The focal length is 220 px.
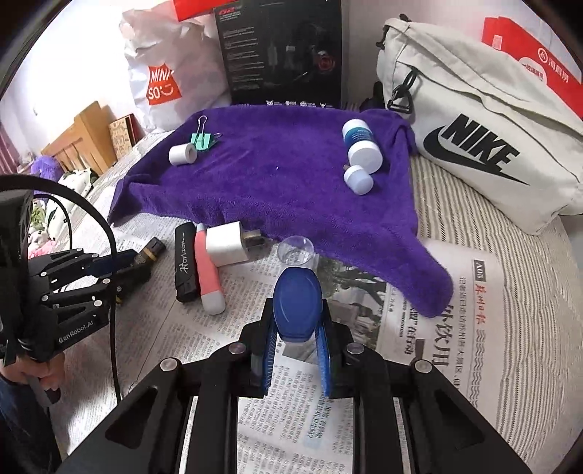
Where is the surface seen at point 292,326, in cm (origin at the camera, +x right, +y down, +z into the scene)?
(-0.2, 3.5, 9.9)

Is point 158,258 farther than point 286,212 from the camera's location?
Yes

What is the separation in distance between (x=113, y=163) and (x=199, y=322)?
35.53 inches

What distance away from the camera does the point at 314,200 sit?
21.0 centimetres

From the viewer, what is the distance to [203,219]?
19.8 centimetres

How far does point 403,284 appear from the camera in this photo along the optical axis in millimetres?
148

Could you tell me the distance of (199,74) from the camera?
277 mm

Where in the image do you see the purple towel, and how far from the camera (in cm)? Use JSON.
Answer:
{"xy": [277, 182], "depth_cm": 22.8}

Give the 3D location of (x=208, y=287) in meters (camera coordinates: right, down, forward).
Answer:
(-0.066, 0.028, 0.158)

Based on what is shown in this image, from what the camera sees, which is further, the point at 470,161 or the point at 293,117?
the point at 293,117

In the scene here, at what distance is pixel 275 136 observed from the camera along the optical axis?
0.29 meters

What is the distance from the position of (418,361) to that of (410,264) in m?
0.09

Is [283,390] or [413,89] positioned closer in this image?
[283,390]

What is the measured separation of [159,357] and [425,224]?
0.26m

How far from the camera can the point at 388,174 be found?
22.6 centimetres

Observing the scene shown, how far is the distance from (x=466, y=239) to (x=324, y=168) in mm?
172

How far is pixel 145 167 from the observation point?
245 mm

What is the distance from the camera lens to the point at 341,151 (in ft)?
0.84
